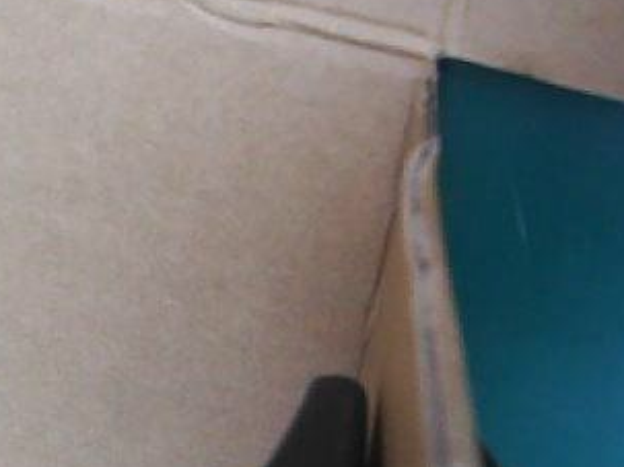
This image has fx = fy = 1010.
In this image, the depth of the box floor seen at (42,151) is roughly 152mm.
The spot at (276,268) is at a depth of 150mm.
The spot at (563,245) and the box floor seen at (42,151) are 76mm apart.
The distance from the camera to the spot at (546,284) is 140mm.
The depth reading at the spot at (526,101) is 132mm.
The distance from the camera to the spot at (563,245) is 137mm.
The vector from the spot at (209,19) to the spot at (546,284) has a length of 59mm.
